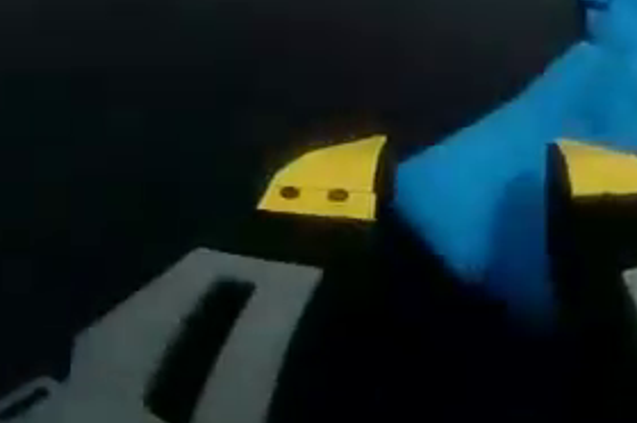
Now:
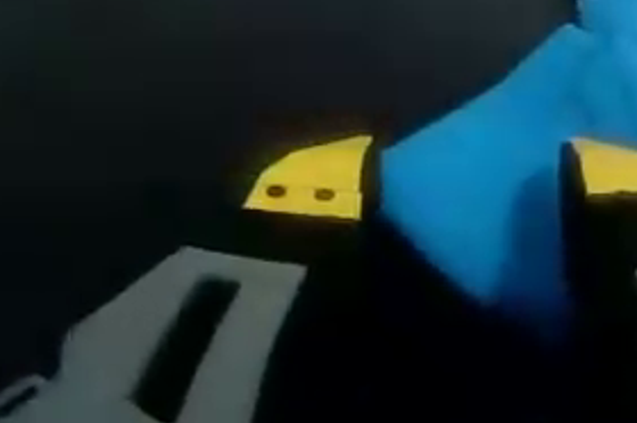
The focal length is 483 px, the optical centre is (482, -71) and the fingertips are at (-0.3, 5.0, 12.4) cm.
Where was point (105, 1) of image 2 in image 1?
[119, 1]
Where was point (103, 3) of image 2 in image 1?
[117, 4]
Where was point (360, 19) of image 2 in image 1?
[374, 29]
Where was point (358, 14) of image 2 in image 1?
[371, 24]
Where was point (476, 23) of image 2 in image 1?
[486, 36]
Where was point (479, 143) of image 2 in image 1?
[497, 156]
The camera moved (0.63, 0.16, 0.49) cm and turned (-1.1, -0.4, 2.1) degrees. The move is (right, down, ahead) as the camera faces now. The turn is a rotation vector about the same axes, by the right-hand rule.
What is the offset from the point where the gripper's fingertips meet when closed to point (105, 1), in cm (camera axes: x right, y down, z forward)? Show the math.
Same point in image 1: (119, 1)
Lens distortion: too large to triangulate
Depth by eye ≈ 15.1 cm
Right of the camera ≈ -15.3 cm
Down from the camera ≈ 2.9 cm
Offset = (right, down, depth) − fingertips = (-15.3, 2.9, 15.1) − (-0.3, 5.0, 12.4) = (-15.0, -2.1, 2.7) cm
Between the fingers? no
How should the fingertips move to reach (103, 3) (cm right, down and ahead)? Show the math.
Same point in image 1: (117, 4)
Lens distortion: too large to triangulate
Depth by eye ≈ 14.8 cm
Right of the camera ≈ -15.2 cm
Down from the camera ≈ 3.0 cm
Offset = (right, down, depth) − fingertips = (-15.2, 3.0, 14.8) − (-0.3, 5.0, 12.4) = (-14.9, -2.0, 2.4) cm
Between the fingers? no
